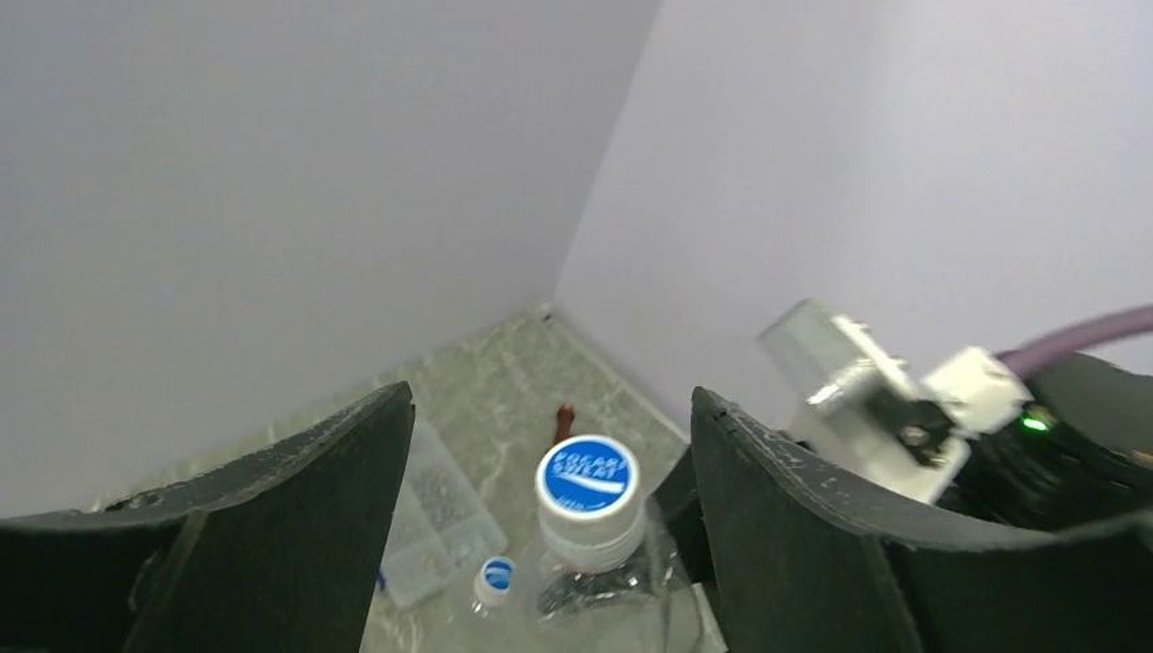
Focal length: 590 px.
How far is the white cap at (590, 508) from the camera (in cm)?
16.9
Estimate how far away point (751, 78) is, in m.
0.748
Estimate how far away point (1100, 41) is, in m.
0.543
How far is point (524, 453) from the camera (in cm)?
81.4
